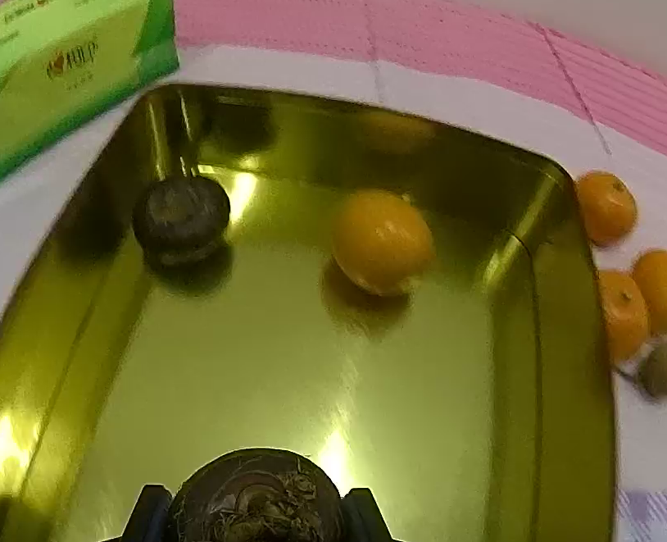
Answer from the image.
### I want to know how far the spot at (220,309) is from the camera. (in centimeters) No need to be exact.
18cm.

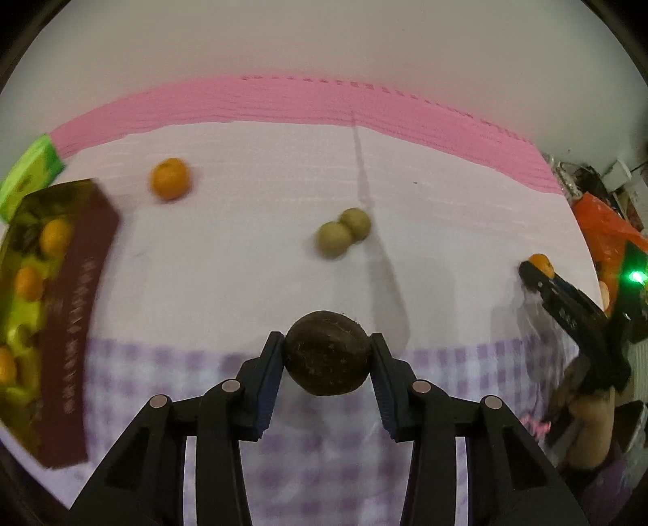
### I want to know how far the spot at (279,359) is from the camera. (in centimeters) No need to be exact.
10cm.

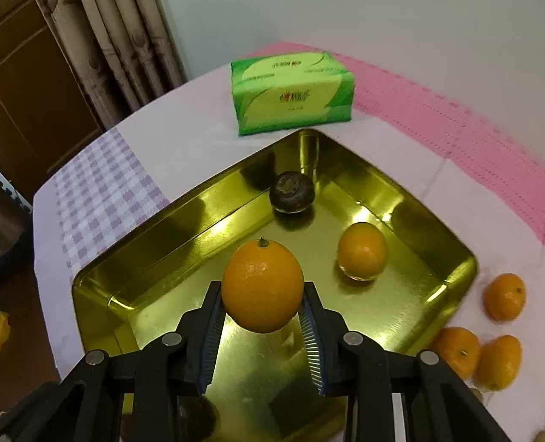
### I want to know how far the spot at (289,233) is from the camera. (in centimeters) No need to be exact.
21cm.

